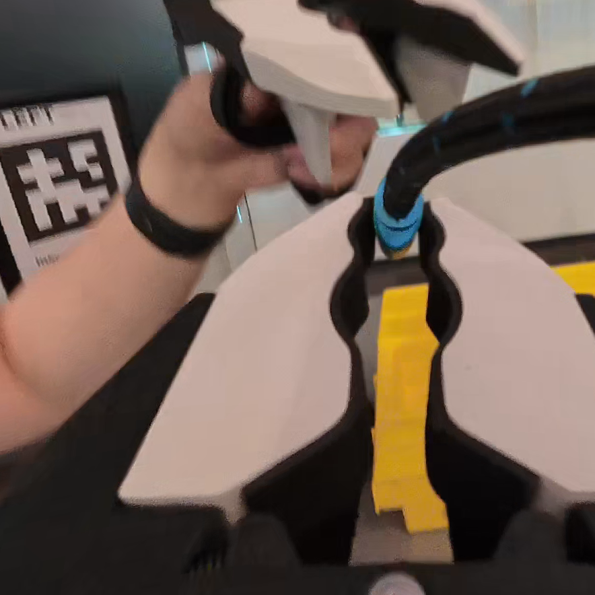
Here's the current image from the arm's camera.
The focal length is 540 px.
estimated 3D distance, the spot at x=107, y=190 to the spot at x=65, y=435: 0.951 m.
depth order the spot at x=107, y=190 vs the spot at x=401, y=363 - farther: The spot at x=107, y=190.
the spot at x=71, y=336 depth (from camera): 0.391 m.
